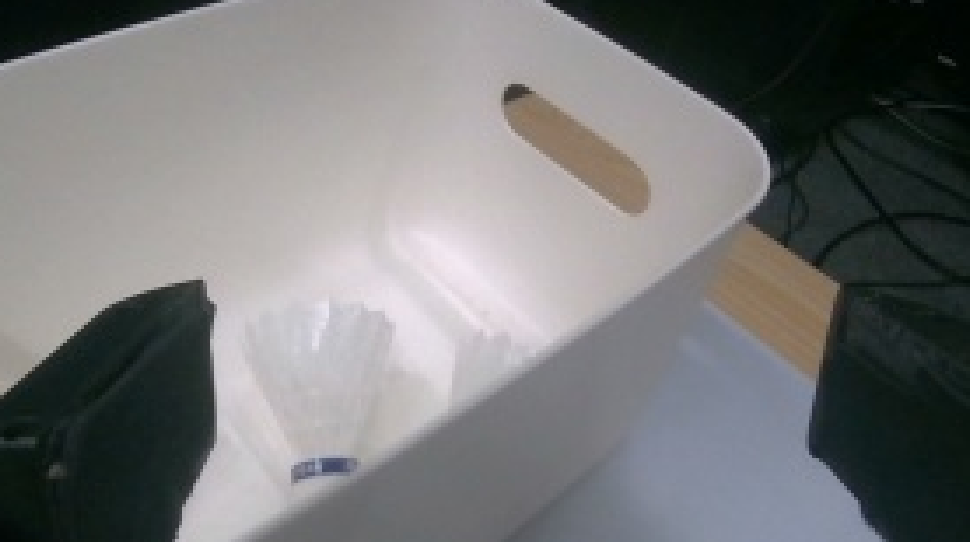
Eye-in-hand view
Can you estimate how wide the white plastic shuttlecock at 320,340 actually is? (in centimeters) Digits only.
5.2
Camera distance of the white plastic bin at 264,145? (in centimeters) Digits only.
32.4
depth of the white plastic shuttlecock at 320,340
(in centimeters) Digits only.
35.7
